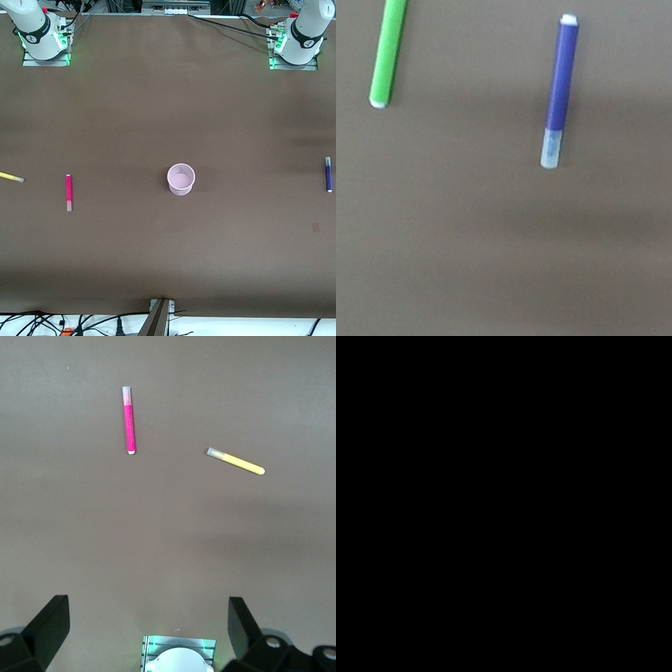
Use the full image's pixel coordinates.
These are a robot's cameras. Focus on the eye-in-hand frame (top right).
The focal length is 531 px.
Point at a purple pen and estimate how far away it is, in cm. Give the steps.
Pixel: (560, 91)
Edge pixels: (548, 169), (571, 16)
Apparent size = √((571 − 548)² + (169 − 16)²) = 155 px
True size ≈ 13.4 cm
Distance = focal length × true size / apparent size = 531 × 13.4 / 155 = 45.9 cm
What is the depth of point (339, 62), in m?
0.463
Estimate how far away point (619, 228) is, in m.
0.508
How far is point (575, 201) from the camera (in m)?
0.500
